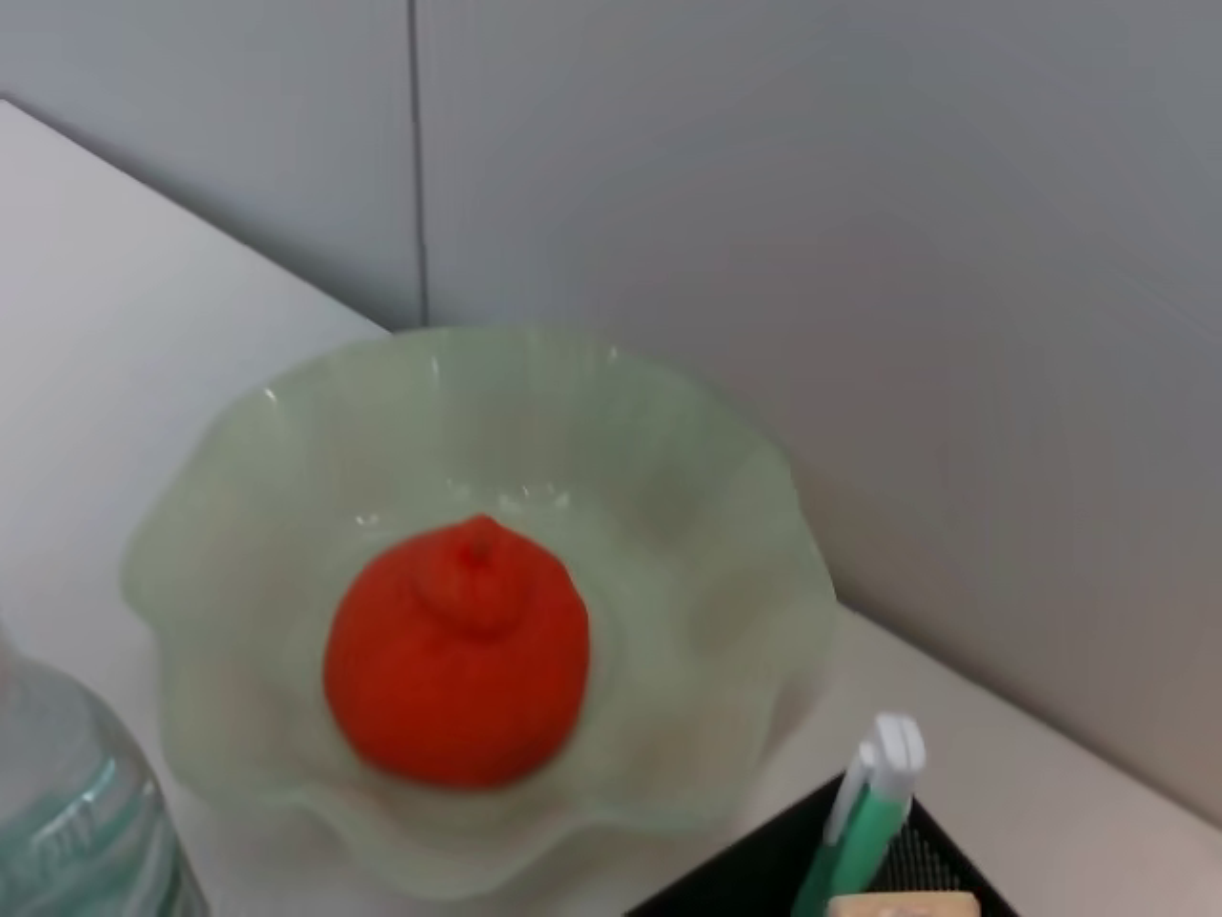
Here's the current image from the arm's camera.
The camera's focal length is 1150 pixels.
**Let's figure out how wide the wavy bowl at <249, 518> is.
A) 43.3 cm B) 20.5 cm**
B

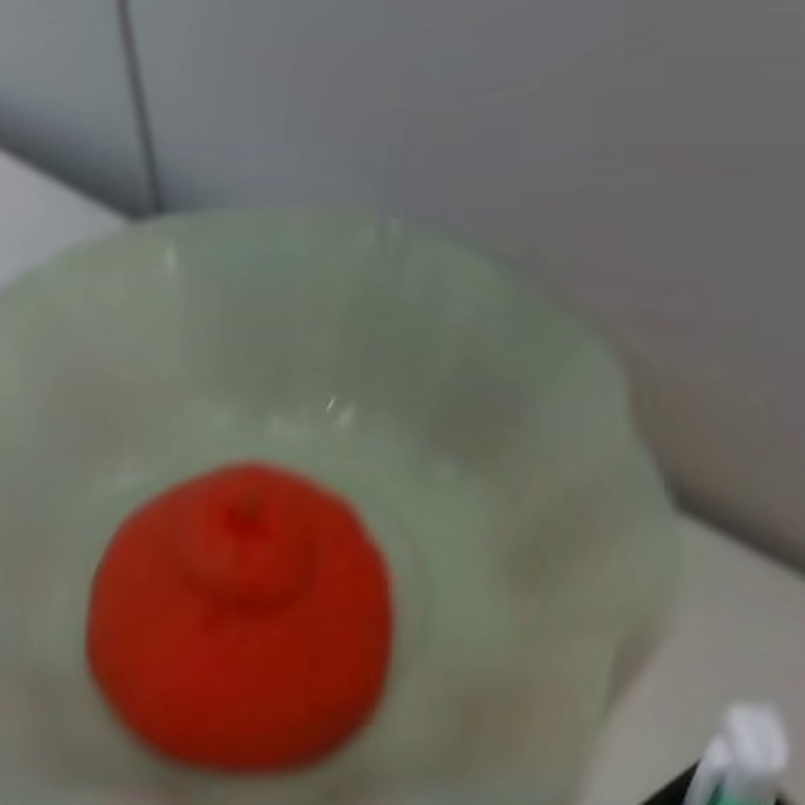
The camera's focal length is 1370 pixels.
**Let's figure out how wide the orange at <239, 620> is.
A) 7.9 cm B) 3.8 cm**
A

